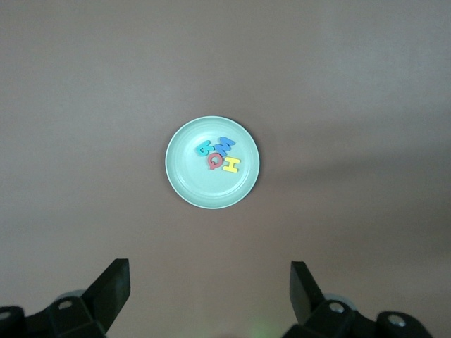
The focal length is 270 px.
<question>How far back from the lens is the mint green plate near (211, 186)?</question>
<answer>About 24.0 inches</answer>
